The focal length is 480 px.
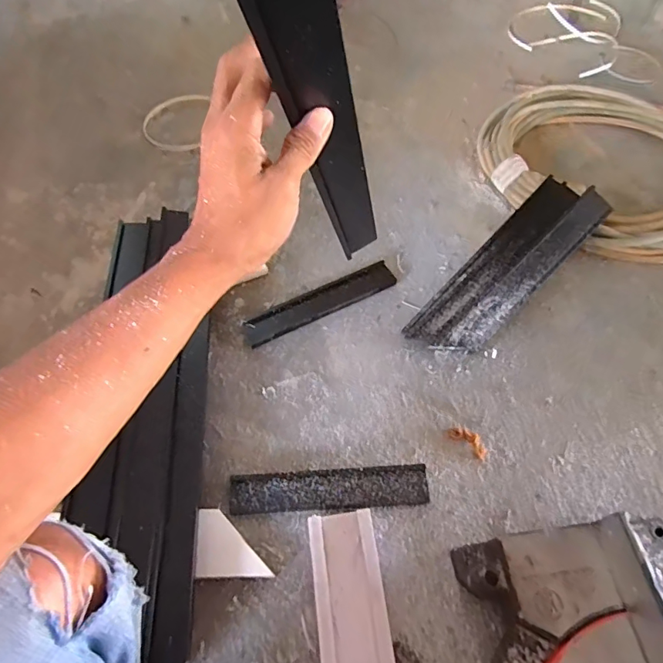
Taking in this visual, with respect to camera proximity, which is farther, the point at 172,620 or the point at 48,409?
the point at 172,620

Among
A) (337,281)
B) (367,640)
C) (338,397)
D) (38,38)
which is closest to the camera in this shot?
(367,640)

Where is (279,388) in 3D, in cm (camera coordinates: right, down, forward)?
(-7.6, 8.2, 69.8)

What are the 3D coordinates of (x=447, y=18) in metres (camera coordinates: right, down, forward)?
(0.299, -0.807, 1.239)

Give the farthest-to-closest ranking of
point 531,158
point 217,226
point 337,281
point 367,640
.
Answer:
point 531,158, point 337,281, point 367,640, point 217,226

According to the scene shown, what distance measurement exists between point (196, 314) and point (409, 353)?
462 millimetres

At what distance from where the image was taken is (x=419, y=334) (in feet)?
2.33

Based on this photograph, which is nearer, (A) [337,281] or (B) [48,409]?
(B) [48,409]

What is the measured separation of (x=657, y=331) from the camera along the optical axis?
72.7cm

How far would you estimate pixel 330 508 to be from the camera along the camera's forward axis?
0.59 m

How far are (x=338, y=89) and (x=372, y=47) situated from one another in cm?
106.6

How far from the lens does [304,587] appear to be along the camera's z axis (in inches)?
21.89

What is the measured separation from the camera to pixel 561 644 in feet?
1.52

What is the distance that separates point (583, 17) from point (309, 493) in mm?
1321

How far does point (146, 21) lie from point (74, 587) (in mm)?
1325

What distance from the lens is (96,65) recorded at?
3.878 feet

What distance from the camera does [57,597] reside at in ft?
0.86

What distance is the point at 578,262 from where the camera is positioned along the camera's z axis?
0.80 meters

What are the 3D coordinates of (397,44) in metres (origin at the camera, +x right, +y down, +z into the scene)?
(0.167, -0.726, 1.213)

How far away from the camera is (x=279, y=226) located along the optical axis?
31.3 cm

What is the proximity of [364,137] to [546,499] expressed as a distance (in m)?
0.76

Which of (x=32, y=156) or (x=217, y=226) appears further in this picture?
(x=32, y=156)

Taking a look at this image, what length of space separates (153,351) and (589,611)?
0.48 m
